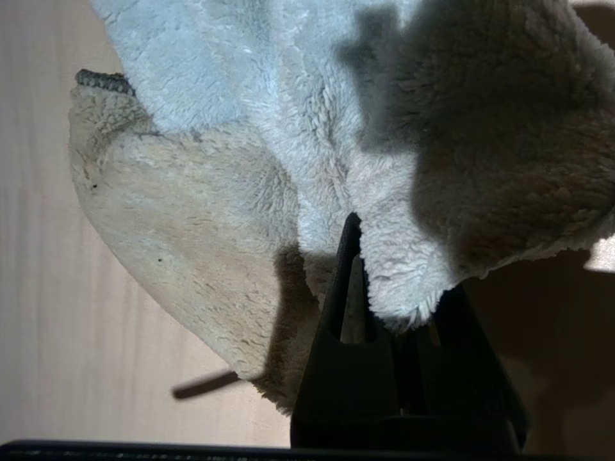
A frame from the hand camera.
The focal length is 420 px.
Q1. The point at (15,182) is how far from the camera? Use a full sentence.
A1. The z-distance from the camera to the point at (15,182) is 19.4 centimetres.

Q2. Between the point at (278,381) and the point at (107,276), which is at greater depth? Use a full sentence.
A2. Between the point at (278,381) and the point at (107,276), the more distant from the lens is the point at (107,276).

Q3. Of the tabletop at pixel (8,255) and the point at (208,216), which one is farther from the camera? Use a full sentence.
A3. Depth comparison of the point at (208,216) and the tabletop at pixel (8,255): the farther is the tabletop at pixel (8,255).

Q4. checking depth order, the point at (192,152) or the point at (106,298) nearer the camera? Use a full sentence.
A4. Comparing how far the point at (192,152) and the point at (106,298) are from the camera, the nearer is the point at (192,152).

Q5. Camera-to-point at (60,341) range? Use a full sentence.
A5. The point at (60,341) lies at roughly 21.0 centimetres from the camera.

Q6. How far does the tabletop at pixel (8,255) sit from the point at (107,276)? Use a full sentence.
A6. Between the point at (107,276) and the tabletop at pixel (8,255), the distance is 5.8 centimetres.

